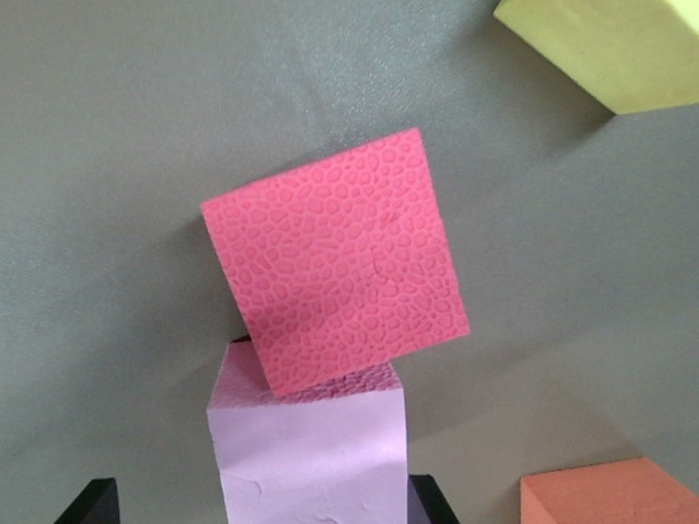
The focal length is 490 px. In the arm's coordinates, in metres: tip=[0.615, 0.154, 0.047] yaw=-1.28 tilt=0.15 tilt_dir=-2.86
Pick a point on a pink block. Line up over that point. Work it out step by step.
Pink block: pixel (331, 246)
Where the gripper would land: (263, 485)
Offset right in the picture ≈ 0.021 m
Offset up in the picture ≈ 0.081 m
Picture right, in the arm's axes = (cos(yaw), sin(yaw)) = (cos(-1.28), sin(-1.28)) = (0.287, -0.958)
Picture up, in the arm's axes = (-sin(yaw), cos(yaw)) = (0.958, 0.287)
Move = offset right * picture right + offset up * picture up = 0.021 * (0.287, -0.958) + 0.081 * (0.958, 0.287) = (0.084, 0.003) m
New position = tip + move = (0.615, 0.154) + (0.084, 0.003) = (0.699, 0.157) m
Length of the move = sqrt(0.084^2 + 0.003^2) = 0.084 m
Lined up before the move (within 0.02 m)? 0.084 >= 0.02, so no
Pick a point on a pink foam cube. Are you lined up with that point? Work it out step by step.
Pink foam cube: pixel (620, 513)
Where the gripper would land: (263, 485)
Offset right in the picture ≈ 0.143 m
Offset up in the picture ≈ -0.034 m
Picture right, in the arm's axes = (cos(yaw), sin(yaw)) = (cos(-1.28), sin(-1.28)) = (0.287, -0.958)
Picture up, in the arm's axes = (-sin(yaw), cos(yaw)) = (0.958, 0.287)
Move = offset right * picture right + offset up * picture up = 0.143 * (0.287, -0.958) + (-0.034) * (0.958, 0.287) = (0.008, -0.147) m
New position = tip + move = (0.615, 0.154) + (0.008, -0.147) = (0.623, 0.007) m
Length of the move = sqrt(0.008^2 + (-0.147)^2) = 0.147 m
Lined up (within 0.02 m)? 0.147 >= 0.02, so no
